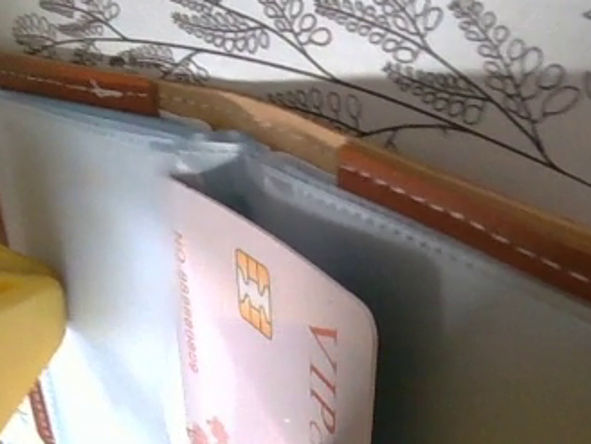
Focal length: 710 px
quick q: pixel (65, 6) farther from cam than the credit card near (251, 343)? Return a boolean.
true
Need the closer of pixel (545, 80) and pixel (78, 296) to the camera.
pixel (545, 80)
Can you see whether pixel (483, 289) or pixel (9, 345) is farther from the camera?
pixel (9, 345)
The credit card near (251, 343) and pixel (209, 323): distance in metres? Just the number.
0.01
